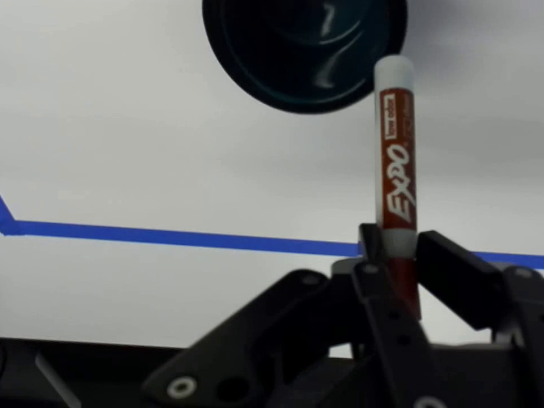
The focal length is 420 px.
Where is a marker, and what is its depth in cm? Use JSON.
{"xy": [395, 154], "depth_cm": 17.7}
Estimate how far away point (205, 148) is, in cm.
38.2
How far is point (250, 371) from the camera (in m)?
0.087
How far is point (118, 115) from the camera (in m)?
0.362
